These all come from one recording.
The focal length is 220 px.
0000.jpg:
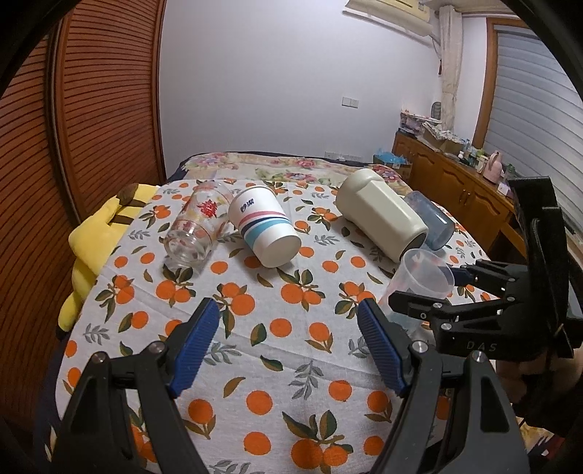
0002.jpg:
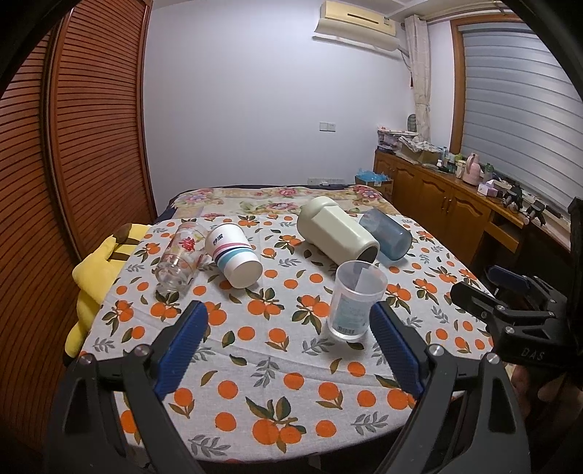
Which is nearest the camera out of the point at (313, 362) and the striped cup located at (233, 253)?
point at (313, 362)
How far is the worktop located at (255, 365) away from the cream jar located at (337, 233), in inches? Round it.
9
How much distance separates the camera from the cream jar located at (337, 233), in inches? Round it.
13
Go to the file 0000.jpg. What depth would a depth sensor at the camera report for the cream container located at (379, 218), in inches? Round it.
11
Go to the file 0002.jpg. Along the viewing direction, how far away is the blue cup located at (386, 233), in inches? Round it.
15
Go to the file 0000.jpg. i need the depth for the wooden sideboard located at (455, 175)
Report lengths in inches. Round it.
51
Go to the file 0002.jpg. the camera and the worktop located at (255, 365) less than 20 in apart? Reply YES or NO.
YES
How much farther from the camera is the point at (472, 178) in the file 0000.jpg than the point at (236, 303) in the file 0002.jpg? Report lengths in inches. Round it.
33
